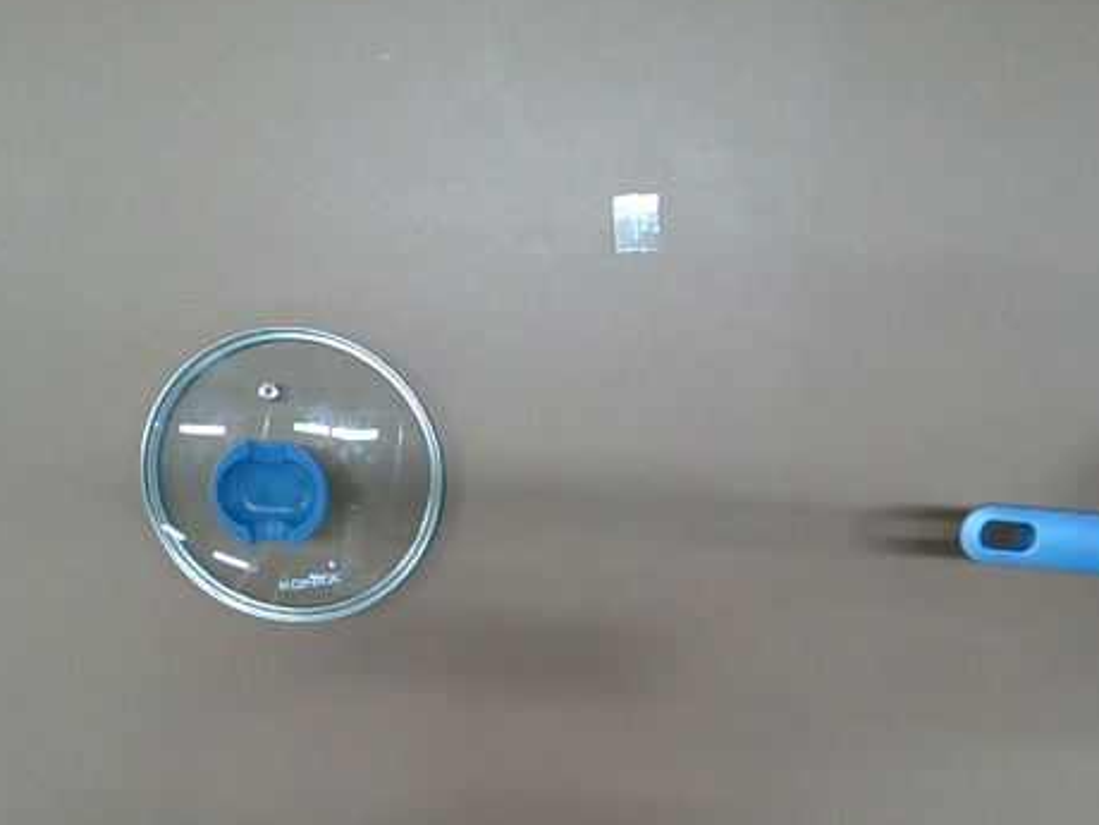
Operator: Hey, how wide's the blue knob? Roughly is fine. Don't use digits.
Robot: six centimetres
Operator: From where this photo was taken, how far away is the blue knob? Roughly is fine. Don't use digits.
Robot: forty-nine centimetres
